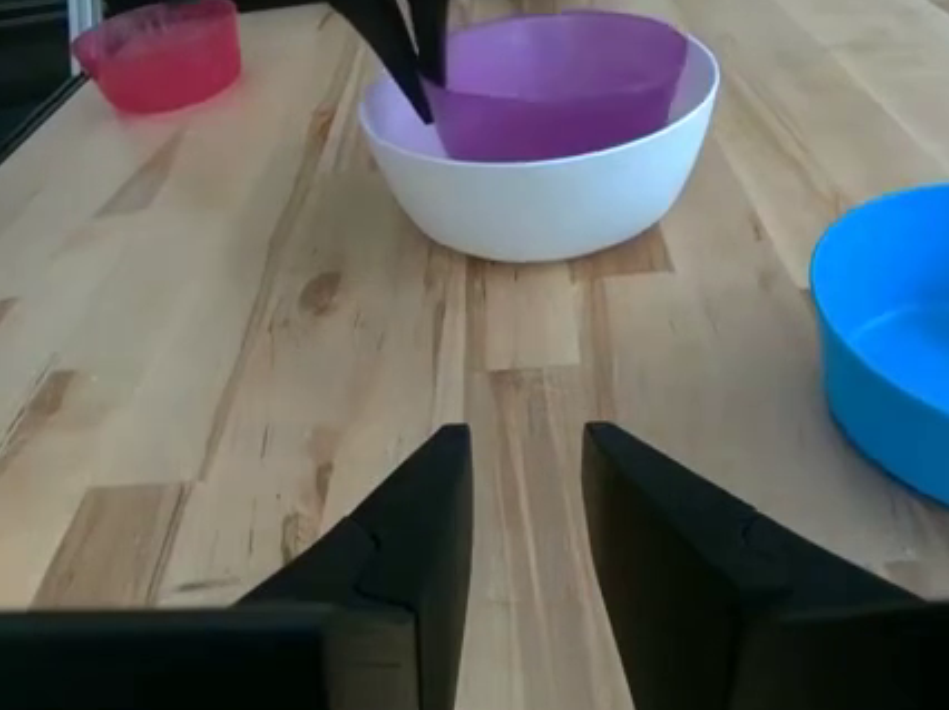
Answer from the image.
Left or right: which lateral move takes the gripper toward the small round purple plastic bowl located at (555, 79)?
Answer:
Right.
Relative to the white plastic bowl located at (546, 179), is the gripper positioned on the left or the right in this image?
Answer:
Left.
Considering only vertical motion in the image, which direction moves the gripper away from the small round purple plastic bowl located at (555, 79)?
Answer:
Down.
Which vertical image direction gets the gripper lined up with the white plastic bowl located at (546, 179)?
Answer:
Up.
